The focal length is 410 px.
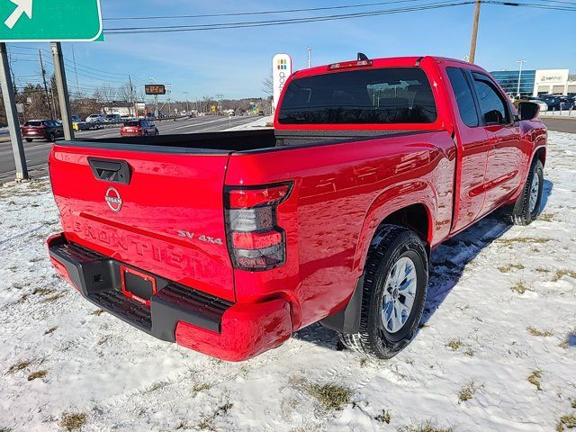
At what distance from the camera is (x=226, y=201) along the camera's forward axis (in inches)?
67.9

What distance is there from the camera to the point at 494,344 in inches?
111

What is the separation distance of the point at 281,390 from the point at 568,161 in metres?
11.0

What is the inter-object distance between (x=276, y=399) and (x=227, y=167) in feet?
4.67

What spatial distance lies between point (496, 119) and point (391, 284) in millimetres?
2205

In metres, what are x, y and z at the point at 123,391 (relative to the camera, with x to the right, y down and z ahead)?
(-0.99, 1.06, 2.45)

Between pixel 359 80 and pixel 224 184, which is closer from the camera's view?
pixel 224 184

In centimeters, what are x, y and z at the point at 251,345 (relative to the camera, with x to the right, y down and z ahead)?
(-16, 57, 179)

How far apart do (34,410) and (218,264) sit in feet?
4.94

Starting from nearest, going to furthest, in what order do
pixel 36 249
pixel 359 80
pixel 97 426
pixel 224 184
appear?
pixel 224 184 → pixel 97 426 → pixel 359 80 → pixel 36 249

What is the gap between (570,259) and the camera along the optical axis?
4230 mm

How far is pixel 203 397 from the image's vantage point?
238 cm

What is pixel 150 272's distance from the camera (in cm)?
224

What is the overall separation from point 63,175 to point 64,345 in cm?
124

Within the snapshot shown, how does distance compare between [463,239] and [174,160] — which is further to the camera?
[463,239]

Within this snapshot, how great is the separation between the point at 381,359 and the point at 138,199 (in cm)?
181

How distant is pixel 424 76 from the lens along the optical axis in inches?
126

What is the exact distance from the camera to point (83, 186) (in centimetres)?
248

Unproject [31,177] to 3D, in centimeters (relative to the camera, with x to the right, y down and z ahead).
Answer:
(-684, -102, 1085)

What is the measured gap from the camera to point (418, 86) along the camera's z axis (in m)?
3.25

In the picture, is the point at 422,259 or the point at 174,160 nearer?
the point at 174,160

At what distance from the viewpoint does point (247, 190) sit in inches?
66.1

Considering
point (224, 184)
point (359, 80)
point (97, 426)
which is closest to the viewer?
point (224, 184)
